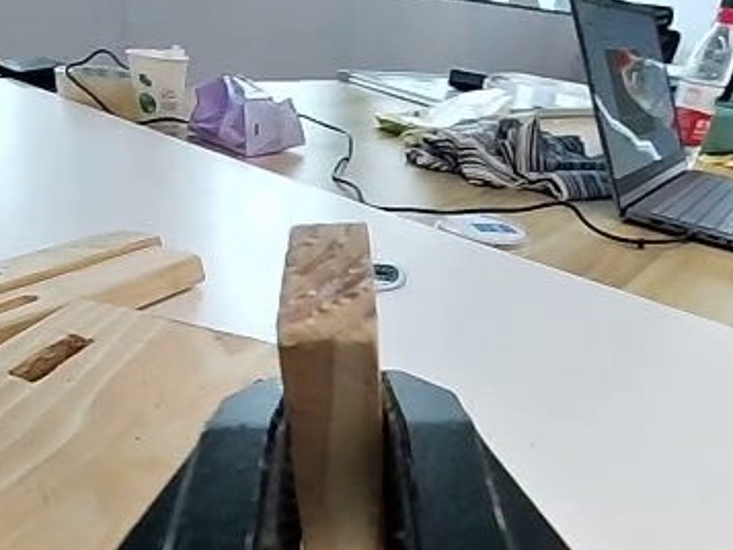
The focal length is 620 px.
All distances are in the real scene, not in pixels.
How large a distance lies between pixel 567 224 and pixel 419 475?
22.45 inches

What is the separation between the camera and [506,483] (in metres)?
0.068

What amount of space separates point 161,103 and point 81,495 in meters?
0.731

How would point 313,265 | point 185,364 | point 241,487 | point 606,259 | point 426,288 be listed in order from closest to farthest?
point 241,487, point 313,265, point 185,364, point 426,288, point 606,259

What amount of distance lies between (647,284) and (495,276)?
15.2 centimetres

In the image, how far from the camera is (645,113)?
769mm

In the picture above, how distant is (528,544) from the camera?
0.199ft

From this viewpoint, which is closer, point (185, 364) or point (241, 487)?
point (241, 487)

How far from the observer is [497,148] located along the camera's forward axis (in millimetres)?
748

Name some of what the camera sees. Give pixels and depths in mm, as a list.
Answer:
- wooden bar (329, 319): 80 mm

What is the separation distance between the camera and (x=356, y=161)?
74.9cm

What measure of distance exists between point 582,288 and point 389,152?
440mm

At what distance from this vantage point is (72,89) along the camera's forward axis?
79.8cm

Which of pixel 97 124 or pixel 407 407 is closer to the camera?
pixel 407 407

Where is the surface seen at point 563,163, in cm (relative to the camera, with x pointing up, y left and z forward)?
(12.2, -21.9, 74.1)

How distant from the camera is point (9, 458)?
181 mm

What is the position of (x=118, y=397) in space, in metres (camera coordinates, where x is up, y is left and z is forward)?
(-0.043, 0.089, 0.215)

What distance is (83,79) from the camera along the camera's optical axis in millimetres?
798
